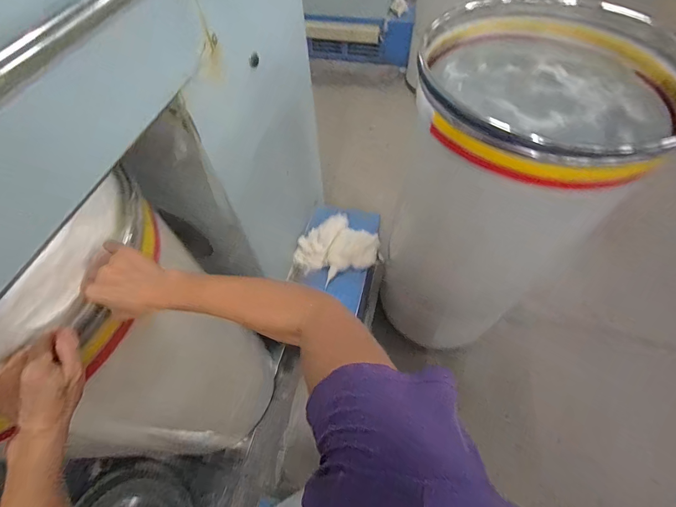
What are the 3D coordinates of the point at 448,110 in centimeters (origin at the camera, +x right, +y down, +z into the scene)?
(21.1, -27.3, 62.5)

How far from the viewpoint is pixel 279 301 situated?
0.374 meters

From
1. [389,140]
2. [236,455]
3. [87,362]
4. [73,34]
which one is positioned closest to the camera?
[73,34]

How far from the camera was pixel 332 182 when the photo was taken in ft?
6.829

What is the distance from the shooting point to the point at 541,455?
1.031 meters

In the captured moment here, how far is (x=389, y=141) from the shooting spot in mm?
2105

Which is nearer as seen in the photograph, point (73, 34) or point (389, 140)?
point (73, 34)

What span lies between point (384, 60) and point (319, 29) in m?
0.529

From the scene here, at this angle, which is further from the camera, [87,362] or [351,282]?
[351,282]

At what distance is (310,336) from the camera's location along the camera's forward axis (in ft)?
1.158

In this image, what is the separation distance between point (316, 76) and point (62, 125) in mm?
2416

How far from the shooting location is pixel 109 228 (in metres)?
0.459

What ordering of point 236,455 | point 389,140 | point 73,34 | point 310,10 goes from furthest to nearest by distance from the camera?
1. point 310,10
2. point 389,140
3. point 236,455
4. point 73,34

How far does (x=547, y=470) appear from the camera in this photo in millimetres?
998

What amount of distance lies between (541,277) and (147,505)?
5.225ft

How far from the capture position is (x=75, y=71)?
40.8 centimetres

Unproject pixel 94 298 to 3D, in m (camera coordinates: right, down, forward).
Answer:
(-0.288, 0.053, 0.388)

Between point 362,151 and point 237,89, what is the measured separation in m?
1.468

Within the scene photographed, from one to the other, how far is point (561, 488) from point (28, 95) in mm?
1451

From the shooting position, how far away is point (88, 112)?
44.2 cm

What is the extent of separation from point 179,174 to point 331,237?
685 mm

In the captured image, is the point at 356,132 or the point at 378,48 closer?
the point at 356,132

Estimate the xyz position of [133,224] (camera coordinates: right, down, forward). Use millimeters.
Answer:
(-291, -41, 466)
